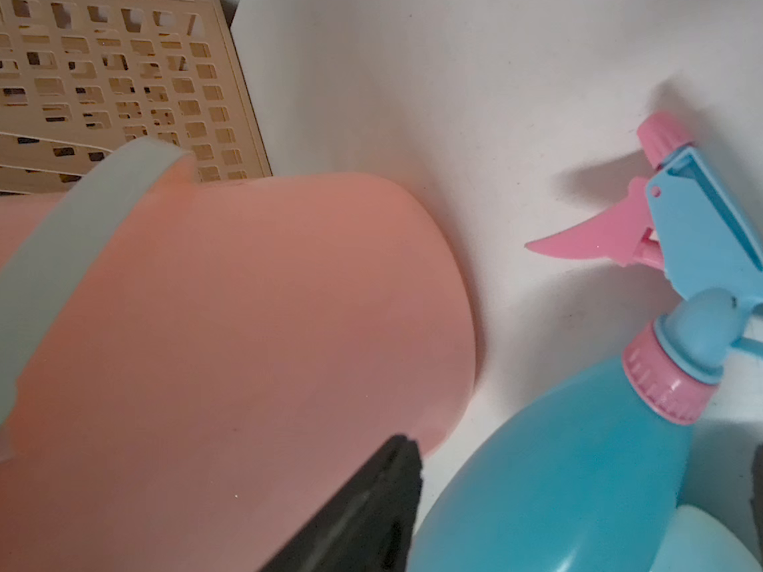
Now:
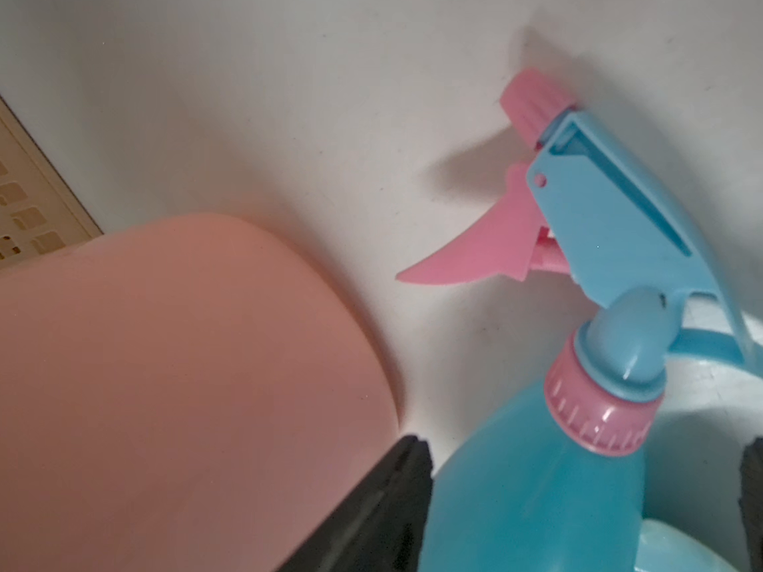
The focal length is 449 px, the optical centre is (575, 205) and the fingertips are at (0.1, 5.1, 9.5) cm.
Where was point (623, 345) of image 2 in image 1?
[695, 333]
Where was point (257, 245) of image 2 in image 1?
[407, 208]
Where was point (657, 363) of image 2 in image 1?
[719, 355]
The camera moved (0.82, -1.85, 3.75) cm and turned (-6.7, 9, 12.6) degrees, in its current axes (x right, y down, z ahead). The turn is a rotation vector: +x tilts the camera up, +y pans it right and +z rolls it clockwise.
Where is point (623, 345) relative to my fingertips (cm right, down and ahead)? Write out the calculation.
In image 1: (695, 333)
Lens distortion: small
Corrected for the turn = (695, 333) rotated by (6.7, -9, -12.6) degrees = (638, 255)
Shift in y = 255 - 345 = -90 px
Pixels from centre = 255 - 205 = 50 px
Depth = (focal length · move down - pixels from centre · move ahead) / shift = (449 · (-1.85) - 50 · 3.75) / (-90) = (-830.65 - 187.5) / (-90) = -1018.15 / (-90) = 11.3 cm
Right of the camera ≈ 1.2 cm
Down from the camera ≈ 3.3 cm
Offset = (right, down, depth) - fingertips = (1.2, 3.3, 11.3) - (0.1, 5.1, 9.5) = (1.1, -1.8, 1.8) cm
If I closed now, would that point be between the fingertips? no
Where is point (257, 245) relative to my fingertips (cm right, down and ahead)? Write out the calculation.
In image 1: (407, 208)
Lens distortion: small
Corrected for the turn = (407, 208) rotated by (6.7, -9, -12.6) degrees = (320, 202)
Shift in x = 320 - 257 = 63 px
Pixels from centre = 320 - 575 = -255 px
Depth = (focal length · move right - pixels from centre · move ahead) / shift = (449 · 0.82 - (-255) · 3.75) / 63 = (368.18 - (-956.25)) / 63 = 1324.43 / 63 = 21.0 cm
Right of the camera ≈ -14.9 cm
Down from the camera ≈ 1.7 cm
Offset = (right, down, depth) - fingertips = (-14.9, 1.7, 21.0) - (0.1, 5.1, 9.5) = (-15.0, -3.4, 11.5) cm
If I closed now, would that point be between the fingertips? no
